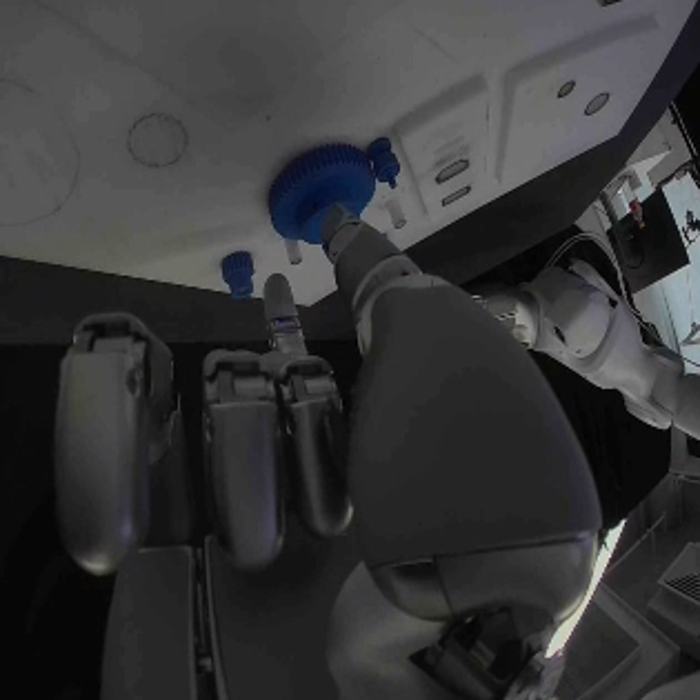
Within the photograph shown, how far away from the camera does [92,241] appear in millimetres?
109

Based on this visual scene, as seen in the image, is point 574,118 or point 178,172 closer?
point 178,172

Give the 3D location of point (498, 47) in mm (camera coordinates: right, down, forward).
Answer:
(68, -109, 98)

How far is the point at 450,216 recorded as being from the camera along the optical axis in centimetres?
26.4

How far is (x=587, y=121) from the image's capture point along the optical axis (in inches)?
6.16

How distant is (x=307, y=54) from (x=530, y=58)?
0.119 metres

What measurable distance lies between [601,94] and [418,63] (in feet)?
0.494

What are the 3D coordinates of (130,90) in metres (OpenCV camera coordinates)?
(-0.070, -0.063, 0.064)

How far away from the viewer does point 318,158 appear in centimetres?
12.8

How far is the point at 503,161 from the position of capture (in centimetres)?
18.4

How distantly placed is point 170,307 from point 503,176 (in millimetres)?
279

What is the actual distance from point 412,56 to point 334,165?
0.174 ft

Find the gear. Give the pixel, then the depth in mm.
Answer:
(325, 190), 139 mm

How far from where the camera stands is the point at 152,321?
0.709 ft

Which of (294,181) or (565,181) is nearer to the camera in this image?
(294,181)

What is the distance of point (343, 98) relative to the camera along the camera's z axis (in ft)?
0.349

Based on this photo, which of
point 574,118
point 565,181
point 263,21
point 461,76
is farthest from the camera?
point 565,181

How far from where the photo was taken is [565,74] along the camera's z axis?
0.358 ft
